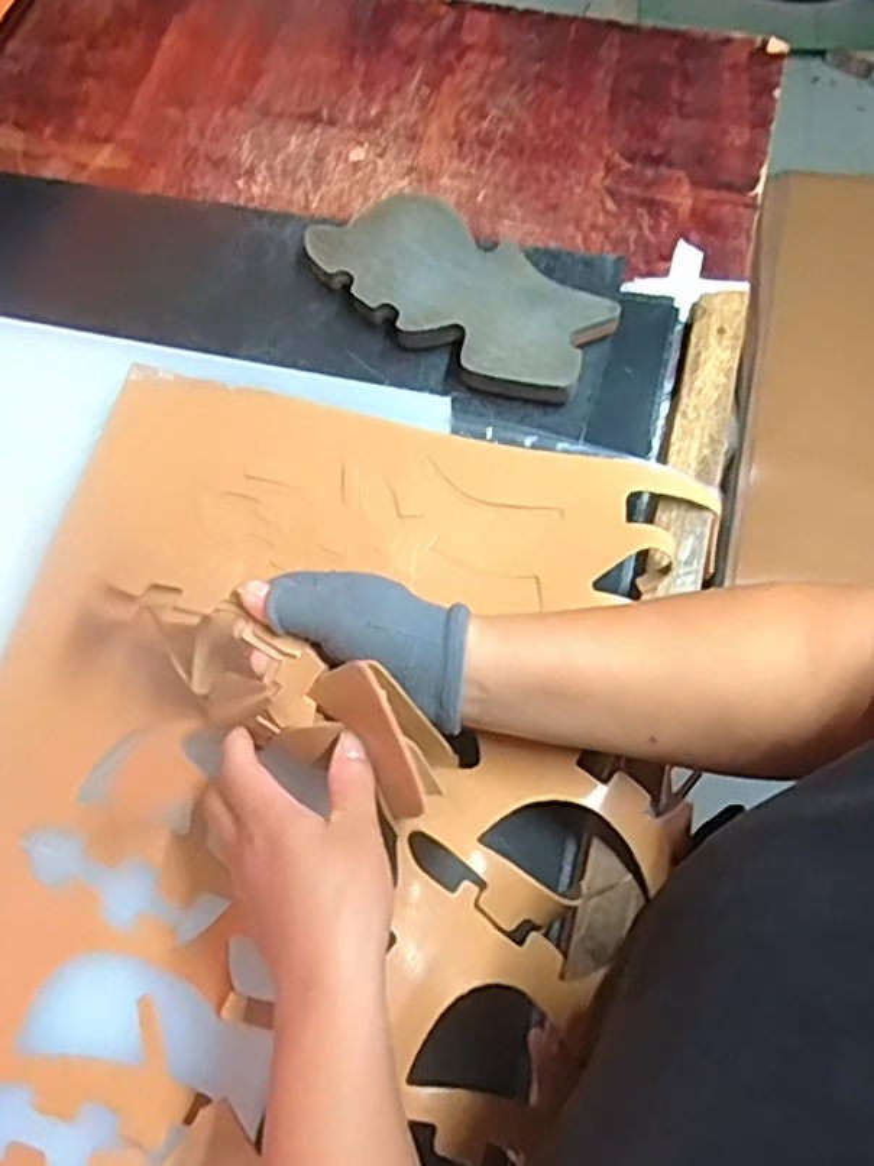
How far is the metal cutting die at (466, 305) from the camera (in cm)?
57.5
